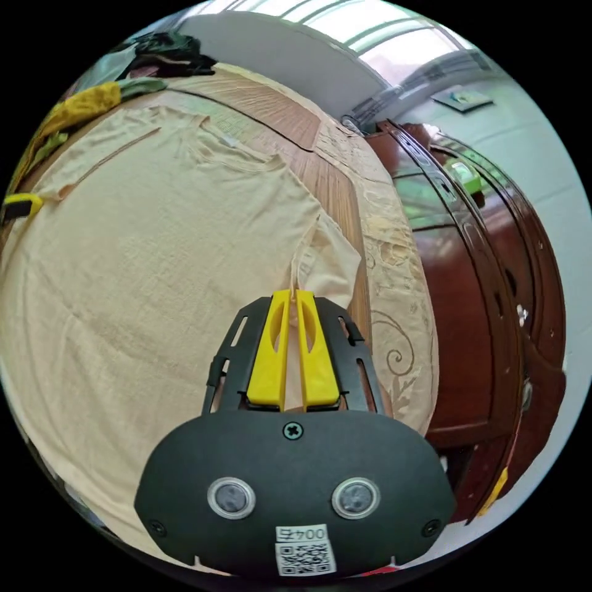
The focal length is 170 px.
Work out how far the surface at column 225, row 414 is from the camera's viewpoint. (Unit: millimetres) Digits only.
48
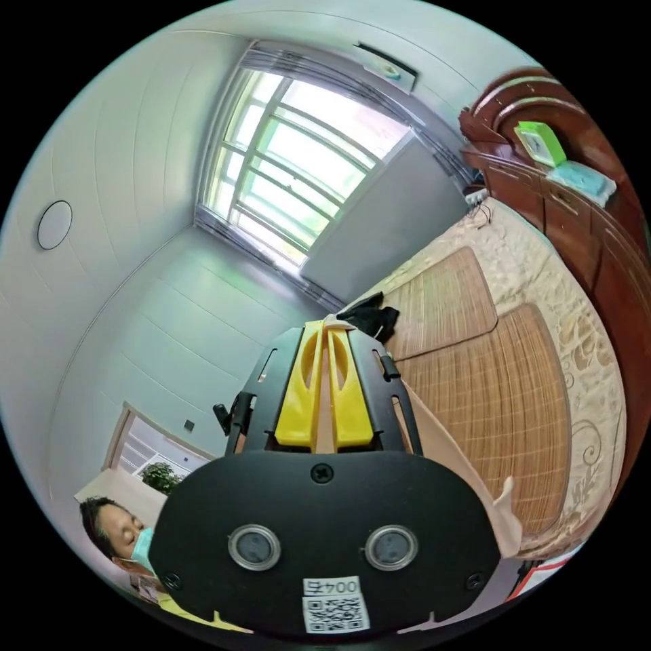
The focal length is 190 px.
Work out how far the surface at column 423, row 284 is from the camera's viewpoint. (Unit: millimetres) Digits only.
1082
